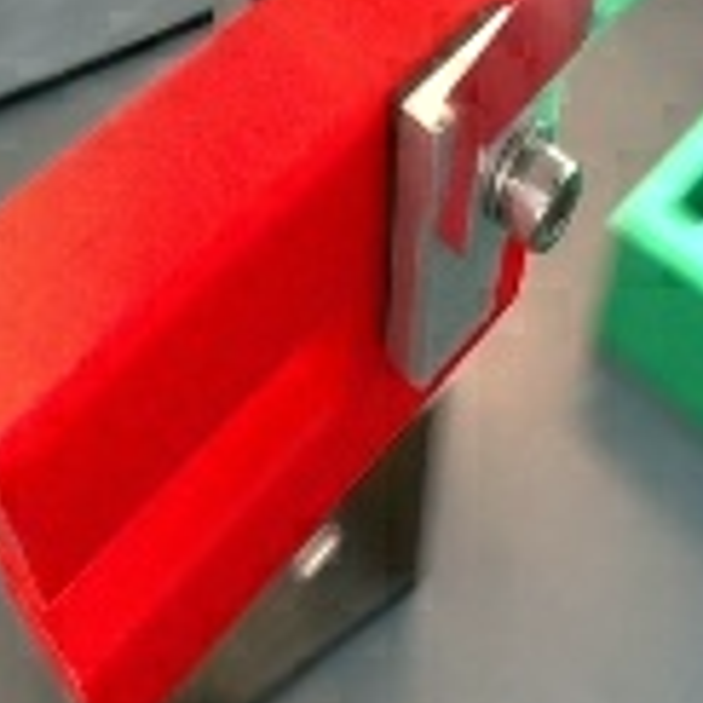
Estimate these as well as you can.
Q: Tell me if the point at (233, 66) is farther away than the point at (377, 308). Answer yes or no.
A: No
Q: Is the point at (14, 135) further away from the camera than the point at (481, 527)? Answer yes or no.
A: Yes
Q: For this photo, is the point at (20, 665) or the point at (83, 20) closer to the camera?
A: The point at (20, 665)
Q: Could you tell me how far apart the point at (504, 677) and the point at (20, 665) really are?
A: 16.5 centimeters
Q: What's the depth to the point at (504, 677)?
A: 30.1 centimeters
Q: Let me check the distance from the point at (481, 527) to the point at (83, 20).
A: 29.5 centimeters
